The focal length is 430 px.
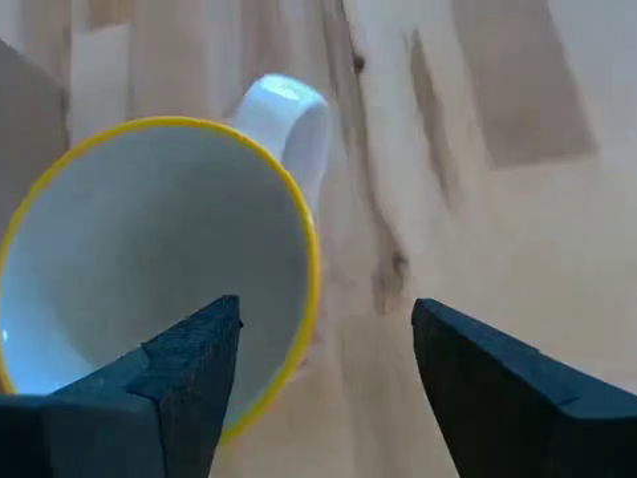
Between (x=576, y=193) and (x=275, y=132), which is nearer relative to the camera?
(x=275, y=132)

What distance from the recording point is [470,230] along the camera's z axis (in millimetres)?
199

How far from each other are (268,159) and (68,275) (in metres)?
0.069

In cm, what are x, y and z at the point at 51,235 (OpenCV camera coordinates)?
(-7.7, -0.1, 11.7)

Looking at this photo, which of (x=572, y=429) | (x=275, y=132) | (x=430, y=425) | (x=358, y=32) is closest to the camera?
(x=572, y=429)

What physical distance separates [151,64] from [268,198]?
0.609 ft

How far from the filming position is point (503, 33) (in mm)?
220

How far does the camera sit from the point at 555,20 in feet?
0.715

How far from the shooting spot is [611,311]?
18.2 centimetres

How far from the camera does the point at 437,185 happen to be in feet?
0.677

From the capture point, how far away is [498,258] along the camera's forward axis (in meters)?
0.194

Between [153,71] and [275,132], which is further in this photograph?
[153,71]

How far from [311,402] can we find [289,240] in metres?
0.107

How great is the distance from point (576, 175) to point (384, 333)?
4.35 inches

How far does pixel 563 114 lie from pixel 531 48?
1.51 inches

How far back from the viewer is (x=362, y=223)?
0.679 feet

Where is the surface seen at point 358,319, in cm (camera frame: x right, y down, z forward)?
(1.8, 3.6, 19.6)

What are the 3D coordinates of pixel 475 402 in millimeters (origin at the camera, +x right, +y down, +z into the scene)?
(27, 28, 75)

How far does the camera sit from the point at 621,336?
179 mm

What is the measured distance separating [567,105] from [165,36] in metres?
0.221

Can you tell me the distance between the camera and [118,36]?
25.9cm

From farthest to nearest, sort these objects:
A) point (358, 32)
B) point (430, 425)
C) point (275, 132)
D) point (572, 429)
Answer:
point (358, 32) → point (430, 425) → point (275, 132) → point (572, 429)

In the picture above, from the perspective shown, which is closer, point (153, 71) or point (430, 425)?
point (430, 425)
